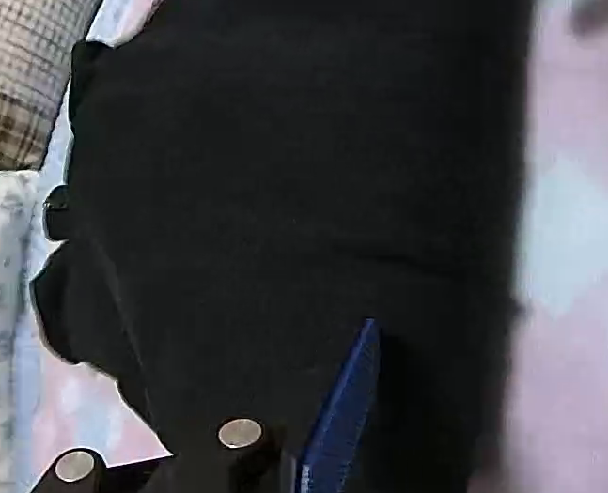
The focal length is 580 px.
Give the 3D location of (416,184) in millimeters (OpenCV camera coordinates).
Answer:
(30, -16, 154)

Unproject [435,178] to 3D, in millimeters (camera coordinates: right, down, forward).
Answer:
(35, -18, 154)

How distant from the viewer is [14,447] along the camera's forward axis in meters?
0.576

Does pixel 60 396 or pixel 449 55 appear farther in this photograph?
pixel 60 396

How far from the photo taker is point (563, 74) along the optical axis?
0.154 m

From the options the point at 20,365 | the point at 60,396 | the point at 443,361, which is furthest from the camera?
the point at 20,365

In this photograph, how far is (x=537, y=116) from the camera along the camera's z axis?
160mm

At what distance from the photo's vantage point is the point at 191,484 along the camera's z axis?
75 millimetres

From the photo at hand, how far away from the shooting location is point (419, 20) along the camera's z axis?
6.50 inches

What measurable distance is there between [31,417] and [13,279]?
0.192m

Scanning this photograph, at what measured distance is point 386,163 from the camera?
159mm

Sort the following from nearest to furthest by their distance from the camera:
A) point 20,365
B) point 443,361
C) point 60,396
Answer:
1. point 443,361
2. point 60,396
3. point 20,365

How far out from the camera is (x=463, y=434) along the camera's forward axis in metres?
0.147

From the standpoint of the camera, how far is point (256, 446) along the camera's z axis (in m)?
0.081

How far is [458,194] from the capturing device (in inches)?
6.04

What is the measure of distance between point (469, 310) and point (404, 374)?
24 millimetres

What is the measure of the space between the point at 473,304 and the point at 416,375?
2.4 cm

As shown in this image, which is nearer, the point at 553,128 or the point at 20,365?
the point at 553,128

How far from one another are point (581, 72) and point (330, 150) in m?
0.077

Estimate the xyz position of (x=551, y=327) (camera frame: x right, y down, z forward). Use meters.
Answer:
(0.065, 0.023, 0.147)

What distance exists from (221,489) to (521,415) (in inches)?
4.17

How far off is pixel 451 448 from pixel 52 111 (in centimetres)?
75.5
